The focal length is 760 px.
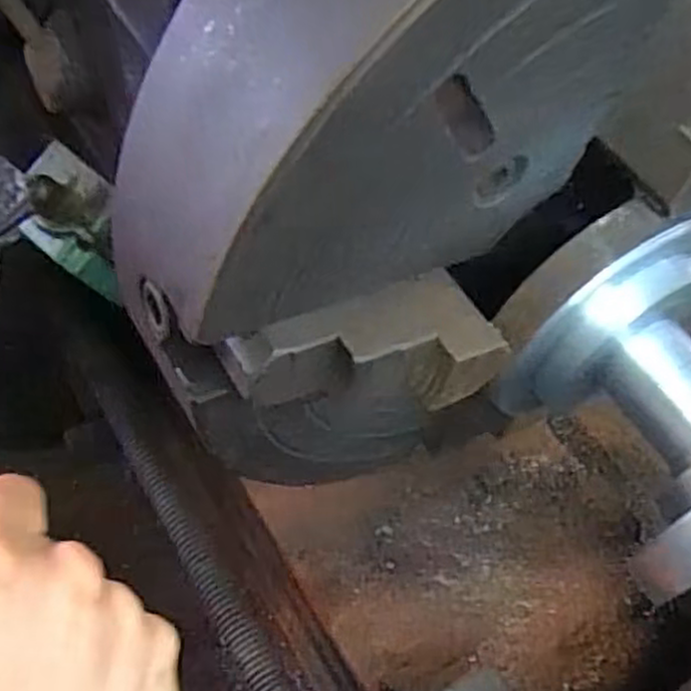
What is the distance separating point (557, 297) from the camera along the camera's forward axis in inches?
16.41

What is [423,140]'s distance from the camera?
13.58 inches

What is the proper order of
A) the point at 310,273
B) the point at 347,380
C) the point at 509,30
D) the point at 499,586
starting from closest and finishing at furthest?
the point at 509,30, the point at 310,273, the point at 347,380, the point at 499,586

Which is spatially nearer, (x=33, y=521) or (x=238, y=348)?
(x=33, y=521)

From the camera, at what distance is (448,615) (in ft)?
2.256

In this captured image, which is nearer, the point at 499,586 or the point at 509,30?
the point at 509,30

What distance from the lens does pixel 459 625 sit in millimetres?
682

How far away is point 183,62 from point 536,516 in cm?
58.7

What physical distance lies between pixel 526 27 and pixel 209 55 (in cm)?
13.3

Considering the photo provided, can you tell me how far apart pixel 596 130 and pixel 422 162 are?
0.421 feet

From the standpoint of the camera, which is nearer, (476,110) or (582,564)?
(476,110)

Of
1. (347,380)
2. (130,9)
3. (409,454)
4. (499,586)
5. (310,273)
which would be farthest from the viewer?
(499,586)

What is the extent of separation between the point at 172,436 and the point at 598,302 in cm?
58.5

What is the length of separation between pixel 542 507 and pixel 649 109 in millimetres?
458

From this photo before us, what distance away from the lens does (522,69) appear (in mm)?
353

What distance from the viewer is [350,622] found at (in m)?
0.677

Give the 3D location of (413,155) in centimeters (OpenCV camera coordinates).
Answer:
(3.0, -8.2, 34.8)

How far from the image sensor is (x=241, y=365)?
0.387 metres

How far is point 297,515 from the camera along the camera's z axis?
75.1 centimetres

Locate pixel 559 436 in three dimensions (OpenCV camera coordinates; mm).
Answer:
(230, 101, 819)

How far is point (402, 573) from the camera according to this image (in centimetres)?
71.9

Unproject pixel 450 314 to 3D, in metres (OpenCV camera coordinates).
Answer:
(0.057, -0.015, 0.420)

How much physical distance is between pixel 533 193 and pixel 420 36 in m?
0.156
